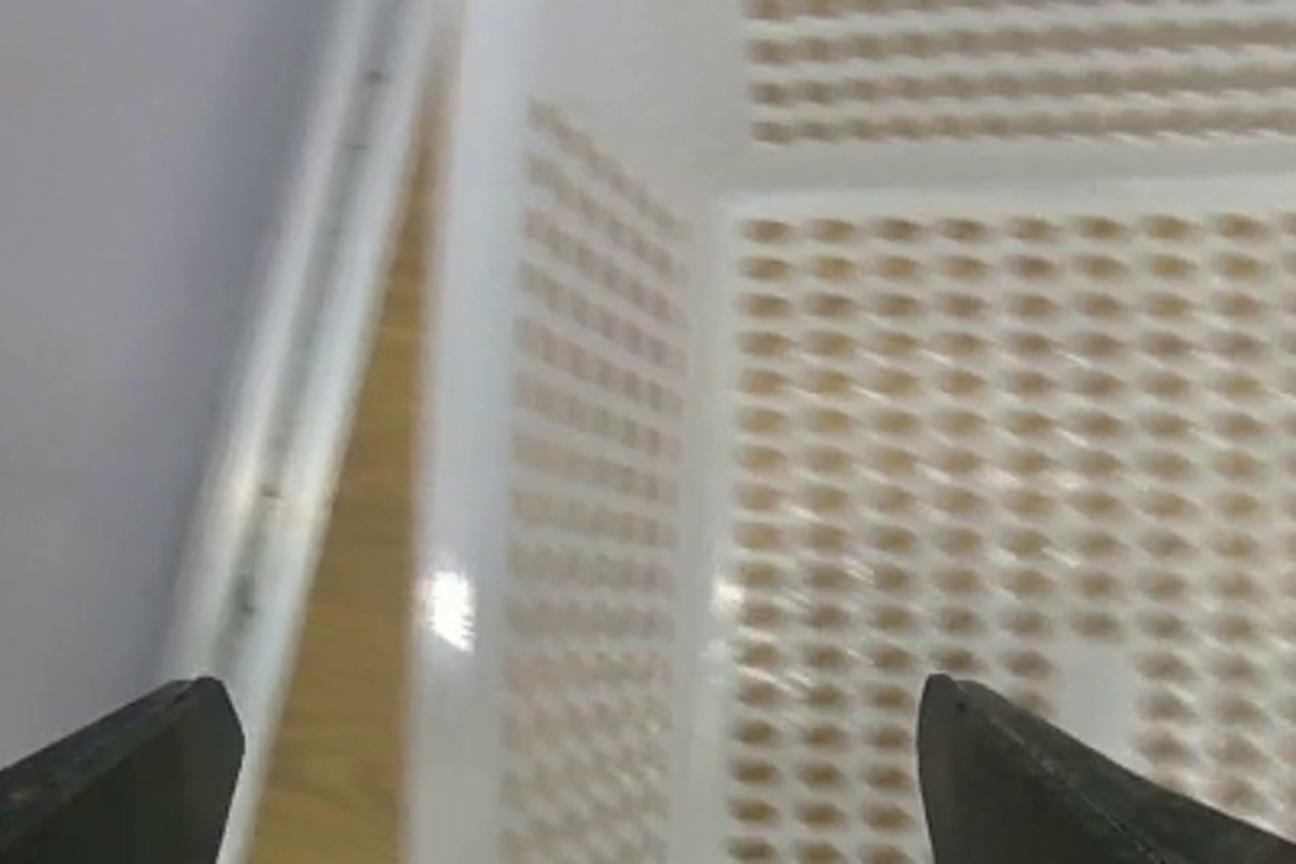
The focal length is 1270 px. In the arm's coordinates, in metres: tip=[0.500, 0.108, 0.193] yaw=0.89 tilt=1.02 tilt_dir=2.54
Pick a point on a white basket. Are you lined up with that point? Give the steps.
White basket: at (1049, 233)
Spot straight below the gripper: (688, 714)
Error right in the picture ~ 0.087 m
Error up in the picture ~ 0.113 m
Picture right, in the arm's axes = (cos(yaw), sin(yaw)) = (cos(0.89), sin(0.89)) = (0.629, 0.777)
Picture up, in the arm's axes = (-sin(yaw), cos(yaw)) = (-0.777, 0.629)
Move = error right * picture right + error up * picture up = 0.087 * (0.629, 0.777) + 0.113 * (-0.777, 0.629) = (-0.033, 0.139) m
Target = tip + move = (0.500, 0.108) + (-0.033, 0.139) = (0.467, 0.247) m
Length of the move = sqrt((-0.033)**2 + 0.139**2) = 0.143 m
Lined up (within 0.02 m)? 0.143 >= 0.02, so no
